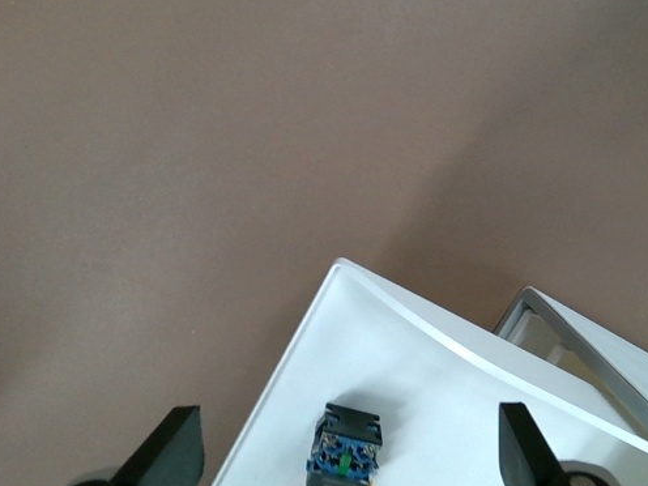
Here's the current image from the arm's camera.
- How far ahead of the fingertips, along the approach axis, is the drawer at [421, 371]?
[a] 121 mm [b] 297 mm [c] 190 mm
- a
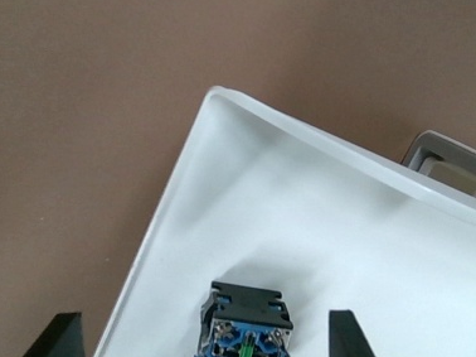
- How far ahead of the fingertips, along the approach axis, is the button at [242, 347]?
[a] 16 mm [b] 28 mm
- b
